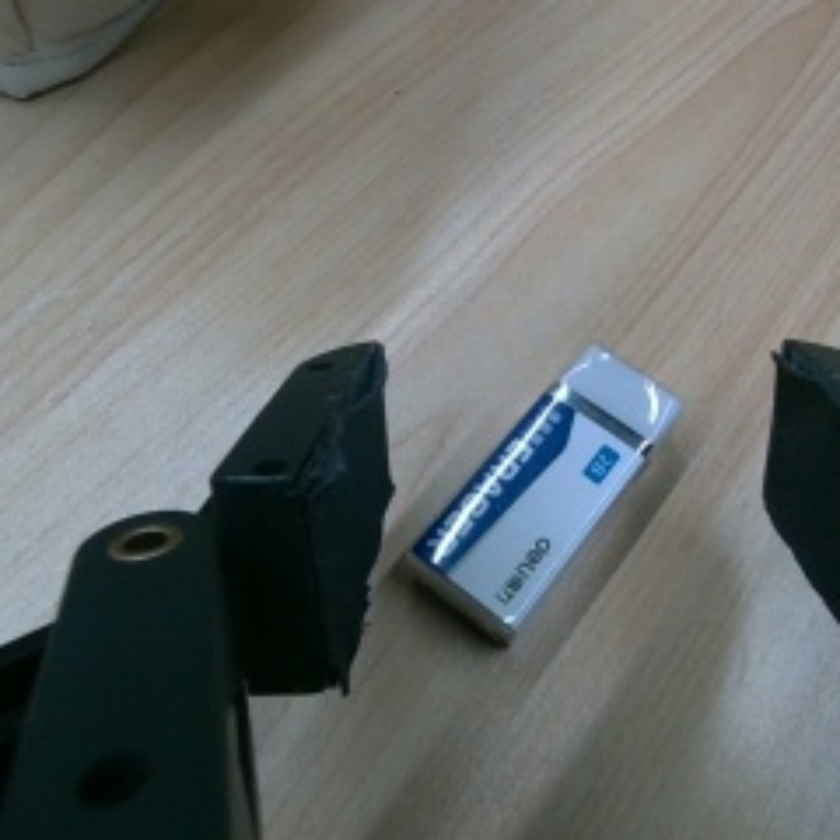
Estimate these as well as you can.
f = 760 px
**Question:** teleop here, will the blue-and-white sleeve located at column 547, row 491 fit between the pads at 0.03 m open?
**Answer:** yes

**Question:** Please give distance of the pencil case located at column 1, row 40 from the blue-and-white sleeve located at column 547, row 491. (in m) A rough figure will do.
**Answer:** 0.12 m

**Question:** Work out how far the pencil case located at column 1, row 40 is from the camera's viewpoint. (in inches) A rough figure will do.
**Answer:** 5 in

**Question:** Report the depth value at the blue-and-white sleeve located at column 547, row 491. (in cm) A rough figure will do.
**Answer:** 10 cm

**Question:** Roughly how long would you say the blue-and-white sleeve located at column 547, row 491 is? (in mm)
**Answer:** 42 mm

